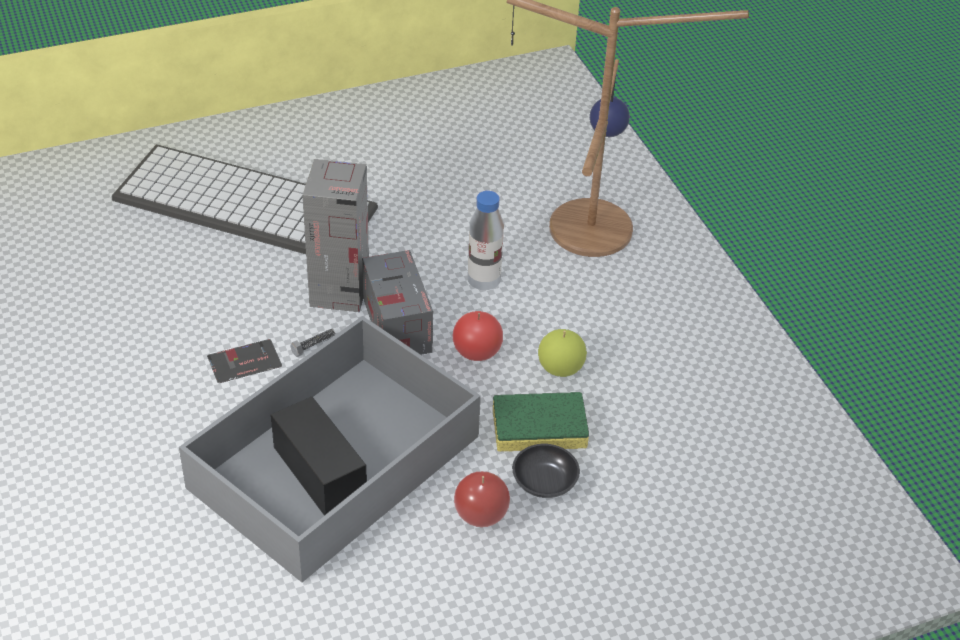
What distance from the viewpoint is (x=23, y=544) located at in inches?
67.13

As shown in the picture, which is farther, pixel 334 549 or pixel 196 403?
pixel 196 403

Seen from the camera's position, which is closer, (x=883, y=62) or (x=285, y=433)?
(x=285, y=433)

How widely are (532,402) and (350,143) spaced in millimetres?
608

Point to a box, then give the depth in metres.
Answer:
(317,453), 1.733 metres

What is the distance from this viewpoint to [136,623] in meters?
1.634

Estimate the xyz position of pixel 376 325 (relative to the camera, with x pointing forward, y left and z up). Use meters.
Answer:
(1.873, 0.130, -0.007)

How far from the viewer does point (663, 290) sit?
2.047 m

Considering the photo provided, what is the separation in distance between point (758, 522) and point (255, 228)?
0.809 metres

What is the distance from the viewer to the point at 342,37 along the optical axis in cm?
229.1

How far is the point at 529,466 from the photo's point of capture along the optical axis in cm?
180.7

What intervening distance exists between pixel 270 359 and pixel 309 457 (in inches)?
9.36

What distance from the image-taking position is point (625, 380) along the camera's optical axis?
192.3cm

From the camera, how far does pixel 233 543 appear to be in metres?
1.716

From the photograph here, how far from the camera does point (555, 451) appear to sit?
1.811m

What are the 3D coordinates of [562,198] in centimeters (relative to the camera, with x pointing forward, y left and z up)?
(218.2, -12.1, 17.8)

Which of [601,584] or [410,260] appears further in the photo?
[410,260]

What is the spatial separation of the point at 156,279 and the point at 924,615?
1077 millimetres
